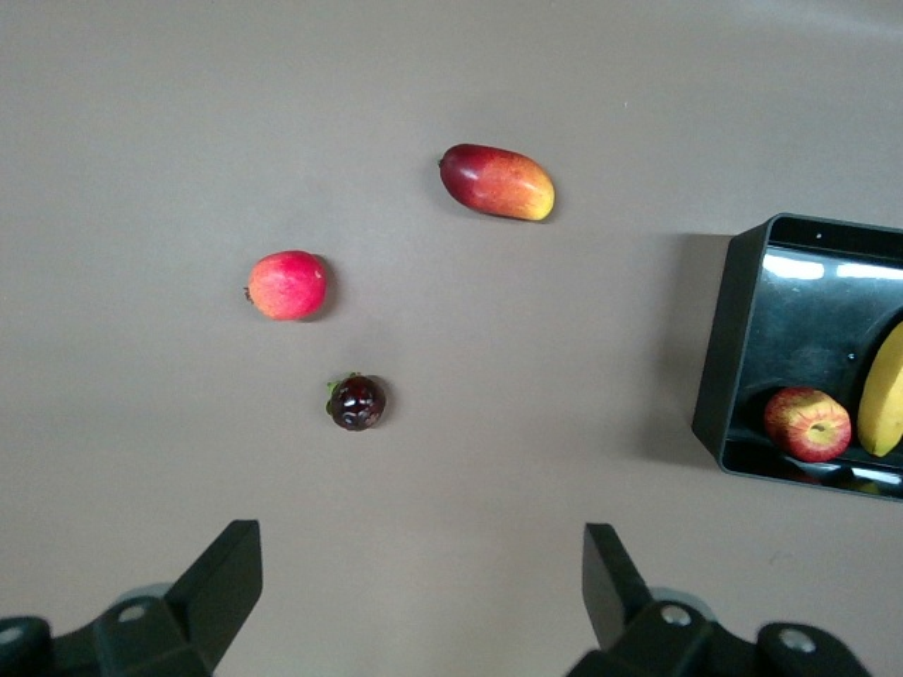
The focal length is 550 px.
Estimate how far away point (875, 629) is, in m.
0.614
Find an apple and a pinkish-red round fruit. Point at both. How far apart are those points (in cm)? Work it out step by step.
Apple: at (807, 423), depth ~ 52.8 cm
Pinkish-red round fruit: at (287, 282), depth ~ 55.4 cm
Offset across the image ~ 53.3 cm
Depth offset = 55.4 - 52.8 = 2.6 cm
Total distance = sqrt(offset across the image**2 + depth offset**2) = sqrt(53.3**2 + 2.6**2) = 53.4 cm
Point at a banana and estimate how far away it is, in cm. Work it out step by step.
Pixel: (879, 422)
Opposite edges: (879, 349), (879, 456)
Size in the image = 456 - 349 = 107 px
True size ~ 11.0 cm
Distance = focal length * true size / size in the image = 550 * 11.0 / 107 = 56.5 cm
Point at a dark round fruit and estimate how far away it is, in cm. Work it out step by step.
Pixel: (356, 405)
Opposite edges: (344, 428), (368, 379)
Size in the image = sqrt((368 - 344)**2 + (428 - 379)**2) = 55 px
True size ~ 5.9 cm
Distance = focal length * true size / size in the image = 550 * 5.9 / 55 = 59.0 cm
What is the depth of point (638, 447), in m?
0.612
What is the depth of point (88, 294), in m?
0.642
